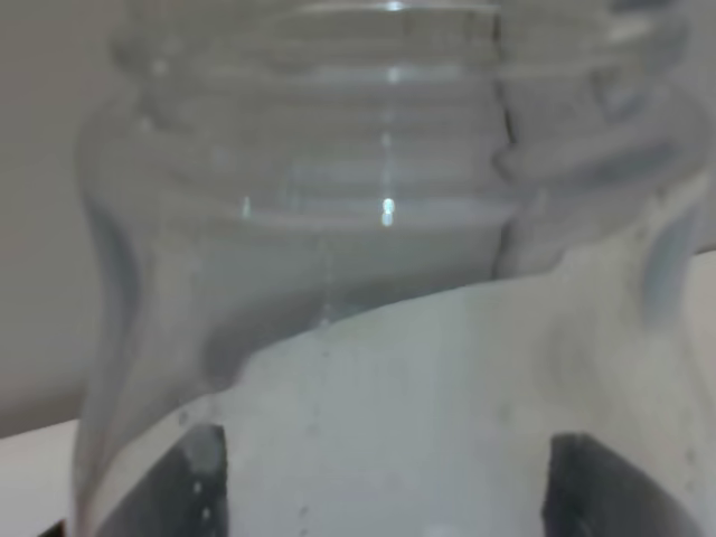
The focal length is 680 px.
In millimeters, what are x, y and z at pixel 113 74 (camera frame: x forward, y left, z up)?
(203, 72, 56)

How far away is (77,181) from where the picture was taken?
21.7cm

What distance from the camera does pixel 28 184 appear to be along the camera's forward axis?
21.3cm

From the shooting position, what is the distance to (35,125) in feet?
0.67

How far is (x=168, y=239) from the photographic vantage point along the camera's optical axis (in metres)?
0.23

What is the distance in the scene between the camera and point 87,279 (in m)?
0.23

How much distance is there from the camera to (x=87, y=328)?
23.5 cm

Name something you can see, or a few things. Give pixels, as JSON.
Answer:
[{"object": "bottle", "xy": [335, 223]}]

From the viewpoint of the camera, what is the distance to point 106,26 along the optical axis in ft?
0.63

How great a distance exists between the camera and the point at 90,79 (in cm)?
19.9
